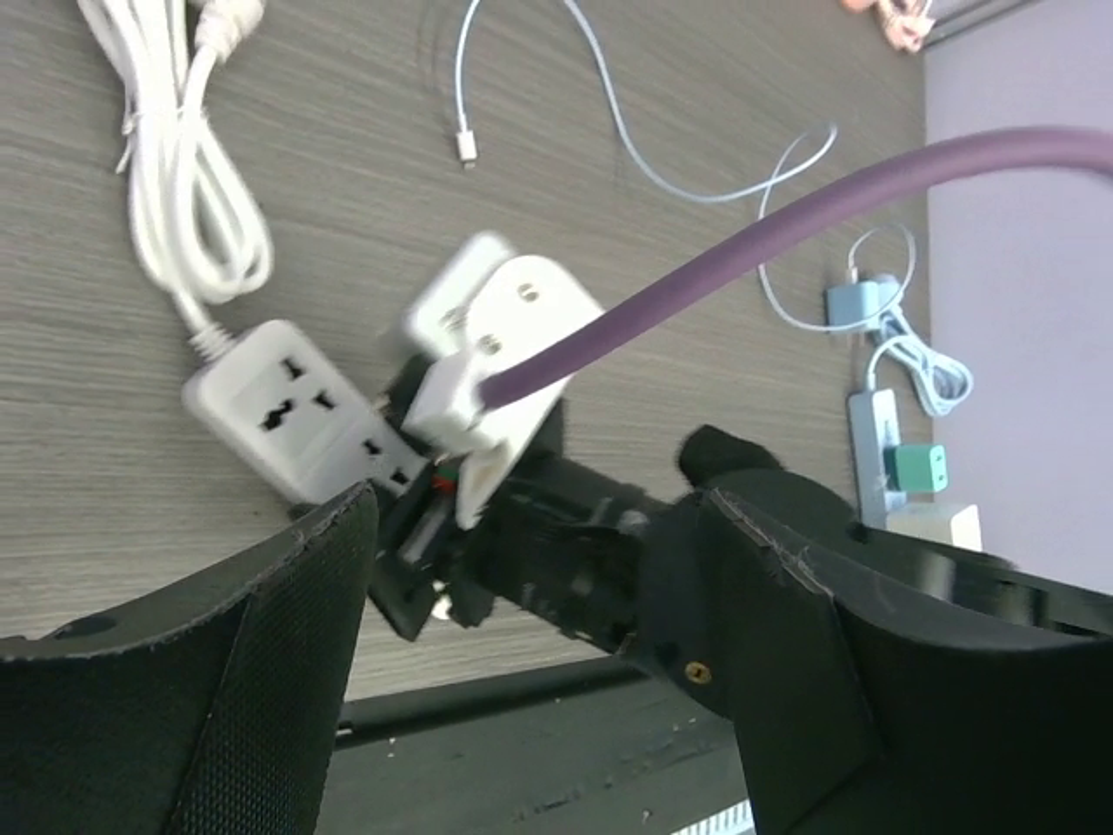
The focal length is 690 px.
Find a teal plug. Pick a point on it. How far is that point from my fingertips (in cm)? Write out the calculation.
Where the fingertips would meet: at (542, 505), depth: about 14.9 cm
Teal plug: at (917, 465), depth: about 61.0 cm
Forward = object depth - fingertip depth = 61.0 - 14.9 = 46.1 cm
Right of the fingertips: about 32.6 cm
Down from the fingertips: about 2.1 cm
Total distance = sqrt(forward^2 + right^2 + down^2) = sqrt(46.1^2 + 32.6^2 + 2.1^2) = 56.5 cm
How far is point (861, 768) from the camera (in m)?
0.076
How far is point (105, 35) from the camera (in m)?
0.269
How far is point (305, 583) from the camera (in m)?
0.106
